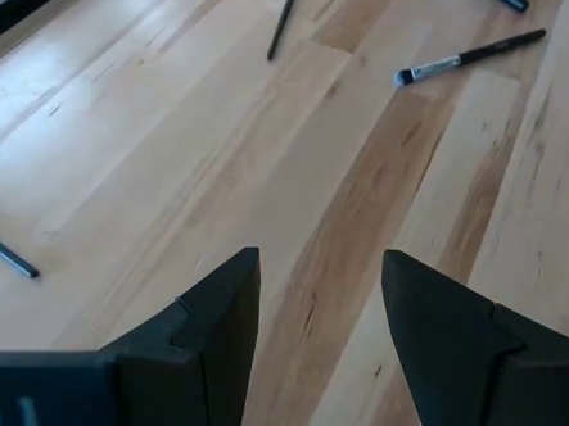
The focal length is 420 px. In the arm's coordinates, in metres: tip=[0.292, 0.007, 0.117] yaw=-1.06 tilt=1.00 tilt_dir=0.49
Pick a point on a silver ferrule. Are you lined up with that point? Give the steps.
Silver ferrule: pixel (432, 68)
Spot straight below the gripper: (305, 381)
Error right in the image: about 0.098 m
Error up in the image: about 0.214 m
Image right, in the arm's axes = (cos(yaw), sin(yaw)) = (cos(-1.06), sin(-1.06)) = (0.489, -0.872)
Image up, in the arm's axes = (-sin(yaw), cos(yaw)) = (0.872, 0.489)
Move = error right * image right + error up * image up = 0.098 * (0.489, -0.872) + 0.214 * (0.872, 0.489) = (0.235, 0.019) m
New position = tip + move = (0.292, 0.007) + (0.235, 0.019) = (0.527, 0.026) m
Distance to move = sqrt(0.235^2 + 0.019^2) = 0.236 m
Lined up (within 0.02 m)? 0.236 >= 0.02, so no
